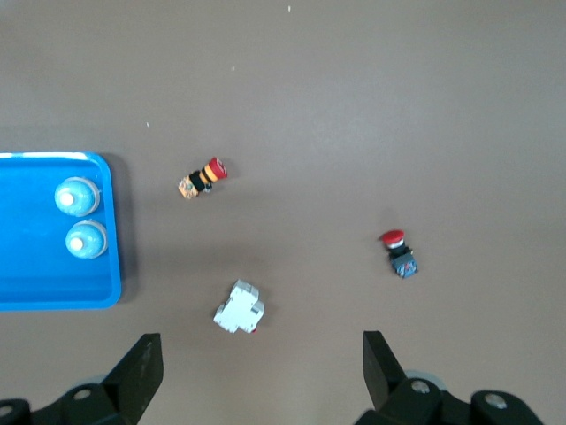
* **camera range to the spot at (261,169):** 22.7 inches
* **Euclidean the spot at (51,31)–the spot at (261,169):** 15.5 inches
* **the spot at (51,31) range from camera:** 21.1 inches
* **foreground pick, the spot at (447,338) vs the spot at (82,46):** the spot at (82,46)
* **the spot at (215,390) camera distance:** 25.4 inches
